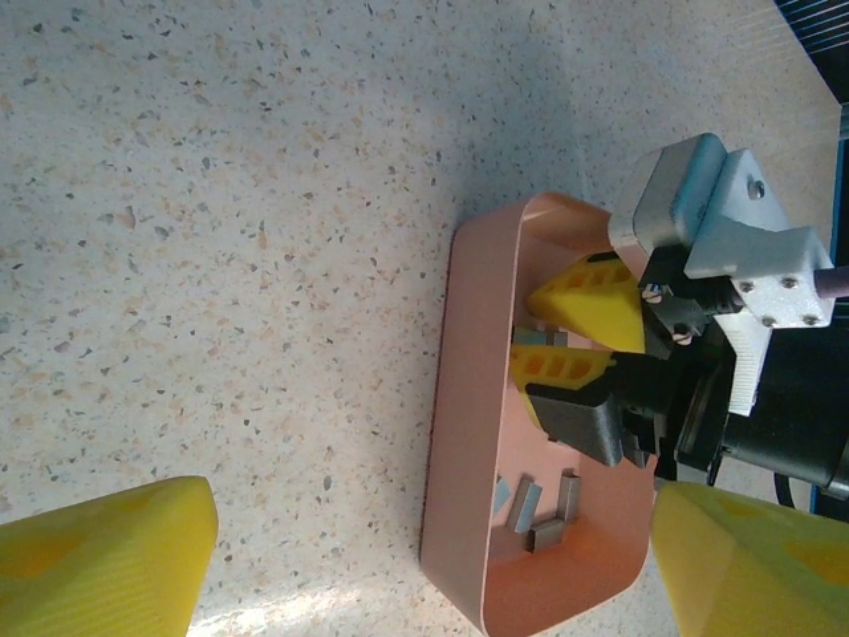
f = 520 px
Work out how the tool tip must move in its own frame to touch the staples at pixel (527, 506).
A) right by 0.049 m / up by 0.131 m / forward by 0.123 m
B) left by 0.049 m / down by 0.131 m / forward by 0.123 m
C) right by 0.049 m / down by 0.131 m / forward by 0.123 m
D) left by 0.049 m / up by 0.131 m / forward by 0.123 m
C) right by 0.049 m / down by 0.131 m / forward by 0.123 m
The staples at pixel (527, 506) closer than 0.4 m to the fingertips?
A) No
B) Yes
B) Yes
